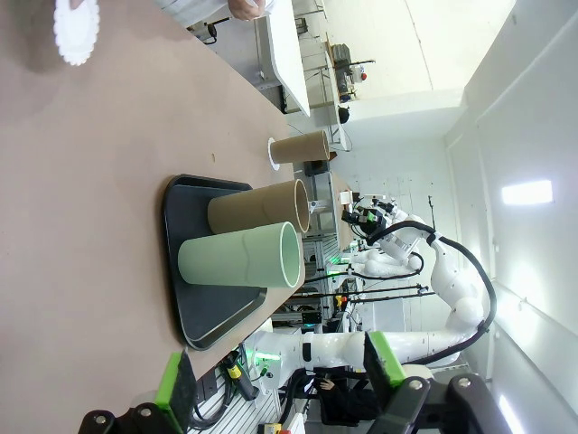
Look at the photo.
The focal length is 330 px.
| closest to lens, the tray located at x=193, y=316 or the spot at pixel x=484, y=128 | tray located at x=193, y=316 |
| z offset the spot at pixel x=382, y=66 from the spot at pixel x=173, y=405 (metres) | 4.2 |
| closer one (the spot at pixel x=532, y=338, the spot at pixel x=138, y=33) | spot at pixel x=138, y=33 |
